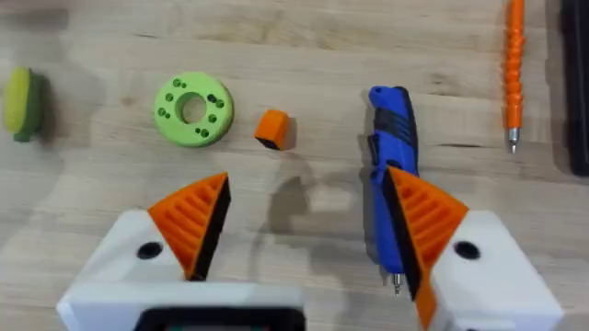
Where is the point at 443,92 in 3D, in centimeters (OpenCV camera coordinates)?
(17.3, -8.2, 40.2)

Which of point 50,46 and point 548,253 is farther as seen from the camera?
point 50,46

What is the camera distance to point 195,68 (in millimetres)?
417

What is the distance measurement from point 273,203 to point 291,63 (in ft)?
0.563

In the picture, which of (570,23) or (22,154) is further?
(22,154)

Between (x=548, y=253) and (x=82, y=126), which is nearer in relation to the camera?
(x=548, y=253)

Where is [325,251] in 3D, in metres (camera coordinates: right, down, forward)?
(0.031, 0.106, 0.392)

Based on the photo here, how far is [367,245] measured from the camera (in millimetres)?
391

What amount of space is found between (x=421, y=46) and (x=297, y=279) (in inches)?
12.44

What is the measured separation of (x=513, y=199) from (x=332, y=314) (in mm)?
248

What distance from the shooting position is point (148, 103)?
0.415 meters

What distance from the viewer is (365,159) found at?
39.9cm

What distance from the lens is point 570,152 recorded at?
1.281 ft

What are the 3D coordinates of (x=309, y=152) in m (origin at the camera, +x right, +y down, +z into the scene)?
(0.013, -0.010, 0.402)

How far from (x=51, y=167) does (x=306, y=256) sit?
1.084 ft

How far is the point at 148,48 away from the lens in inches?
16.59

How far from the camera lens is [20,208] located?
0.412m

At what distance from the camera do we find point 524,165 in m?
0.392

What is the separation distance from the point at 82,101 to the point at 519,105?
52.3 cm

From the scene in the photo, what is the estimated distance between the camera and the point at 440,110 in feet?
1.314

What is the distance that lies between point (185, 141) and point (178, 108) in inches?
1.67
